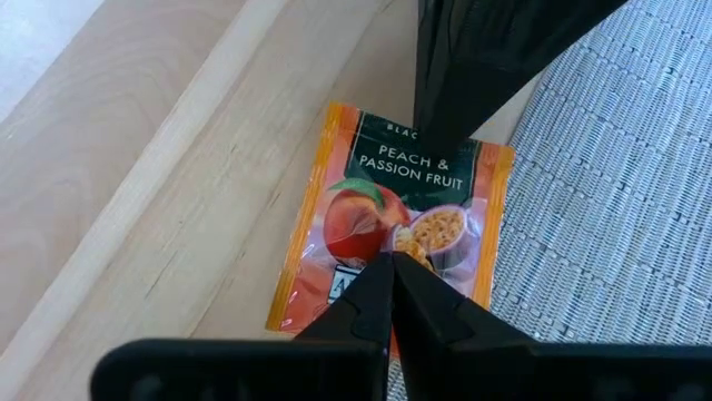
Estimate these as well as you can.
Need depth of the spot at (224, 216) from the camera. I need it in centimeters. 11.0
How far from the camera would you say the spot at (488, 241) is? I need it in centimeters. 10.8
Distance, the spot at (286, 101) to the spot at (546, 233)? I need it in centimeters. 9.4
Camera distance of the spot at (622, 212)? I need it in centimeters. 11.5
